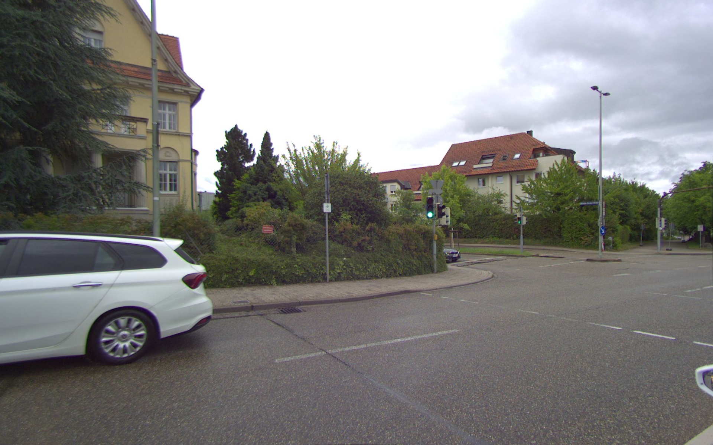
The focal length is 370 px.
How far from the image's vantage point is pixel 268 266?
31.7ft

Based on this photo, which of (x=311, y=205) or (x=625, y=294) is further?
(x=311, y=205)

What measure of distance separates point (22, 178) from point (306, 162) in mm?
9095

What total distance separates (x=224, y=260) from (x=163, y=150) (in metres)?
18.7

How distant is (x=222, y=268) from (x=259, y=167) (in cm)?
1558

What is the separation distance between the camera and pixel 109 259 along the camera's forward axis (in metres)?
4.22

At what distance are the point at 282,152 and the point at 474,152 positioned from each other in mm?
41456

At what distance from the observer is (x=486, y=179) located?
4885cm

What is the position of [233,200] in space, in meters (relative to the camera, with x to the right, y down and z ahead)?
(-7.32, -1.37, 21.22)

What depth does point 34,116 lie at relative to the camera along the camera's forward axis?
11.5 metres

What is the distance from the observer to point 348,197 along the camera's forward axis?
12.8 meters

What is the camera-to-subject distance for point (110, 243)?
4223mm

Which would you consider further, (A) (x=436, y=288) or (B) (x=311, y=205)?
(B) (x=311, y=205)

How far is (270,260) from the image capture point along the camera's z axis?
32.0 ft

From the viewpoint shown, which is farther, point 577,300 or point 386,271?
point 386,271

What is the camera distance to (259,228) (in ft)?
32.1

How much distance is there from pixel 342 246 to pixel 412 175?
4982 centimetres

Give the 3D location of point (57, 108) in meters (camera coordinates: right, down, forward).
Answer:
(-8.09, -3.00, 9.79)

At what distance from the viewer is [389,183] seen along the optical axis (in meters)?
58.4

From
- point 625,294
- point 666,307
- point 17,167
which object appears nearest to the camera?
point 666,307

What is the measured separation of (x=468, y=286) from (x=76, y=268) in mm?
9058

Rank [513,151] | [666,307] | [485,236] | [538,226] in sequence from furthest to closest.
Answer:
[513,151] > [485,236] > [538,226] > [666,307]

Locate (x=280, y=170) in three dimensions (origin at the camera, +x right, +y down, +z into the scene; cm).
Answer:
(-436, -292, 2020)
